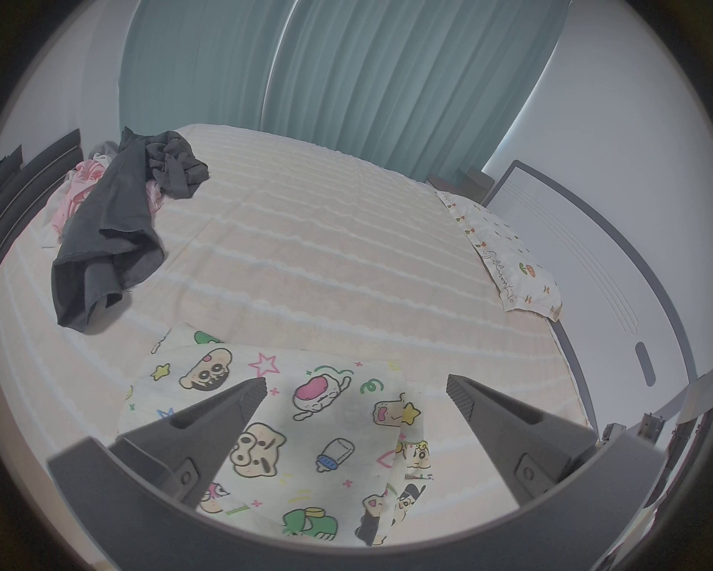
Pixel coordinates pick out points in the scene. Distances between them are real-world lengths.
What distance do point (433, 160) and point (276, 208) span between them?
1424 millimetres

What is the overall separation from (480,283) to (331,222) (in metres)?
0.45

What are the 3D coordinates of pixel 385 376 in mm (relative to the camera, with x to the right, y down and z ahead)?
(30, 90, 180)

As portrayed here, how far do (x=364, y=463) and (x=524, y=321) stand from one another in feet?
2.02

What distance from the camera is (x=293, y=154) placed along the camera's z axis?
697 mm

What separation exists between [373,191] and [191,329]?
0.68 meters

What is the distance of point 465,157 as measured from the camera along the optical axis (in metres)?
1.21

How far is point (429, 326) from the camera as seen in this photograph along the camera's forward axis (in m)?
0.32

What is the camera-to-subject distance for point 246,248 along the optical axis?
29.6 centimetres

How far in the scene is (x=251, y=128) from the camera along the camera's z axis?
3.395ft

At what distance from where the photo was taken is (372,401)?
0.16 m

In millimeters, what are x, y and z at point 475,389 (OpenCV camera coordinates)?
(52, 45, 69)

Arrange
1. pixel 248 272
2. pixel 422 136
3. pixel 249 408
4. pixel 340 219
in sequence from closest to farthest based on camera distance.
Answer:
pixel 249 408 → pixel 248 272 → pixel 340 219 → pixel 422 136

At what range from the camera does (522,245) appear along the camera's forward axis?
0.72m

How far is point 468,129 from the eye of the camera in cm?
103.2

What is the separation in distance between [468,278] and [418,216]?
0.29 metres

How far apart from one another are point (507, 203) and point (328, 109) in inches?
50.95

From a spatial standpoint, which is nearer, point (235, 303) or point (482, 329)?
point (235, 303)

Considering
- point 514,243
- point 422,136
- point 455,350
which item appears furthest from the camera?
point 422,136

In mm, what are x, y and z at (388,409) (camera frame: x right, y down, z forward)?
(32, 117, 162)

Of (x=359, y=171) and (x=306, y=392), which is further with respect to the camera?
(x=359, y=171)

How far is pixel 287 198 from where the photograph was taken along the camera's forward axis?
439mm

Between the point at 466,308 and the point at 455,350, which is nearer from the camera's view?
the point at 455,350
